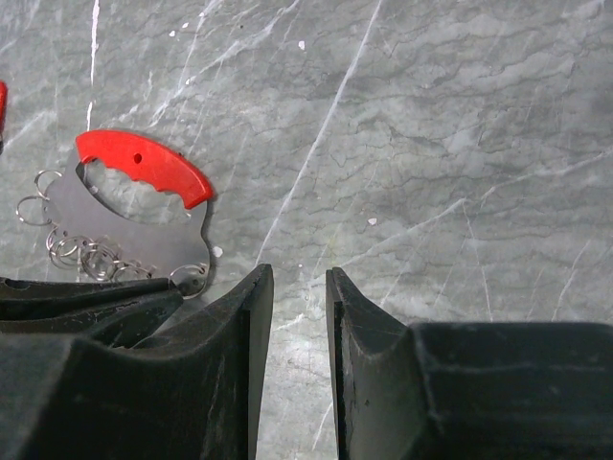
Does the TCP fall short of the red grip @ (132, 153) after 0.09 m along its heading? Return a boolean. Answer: True
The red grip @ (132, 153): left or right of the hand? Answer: From what I can see, left.
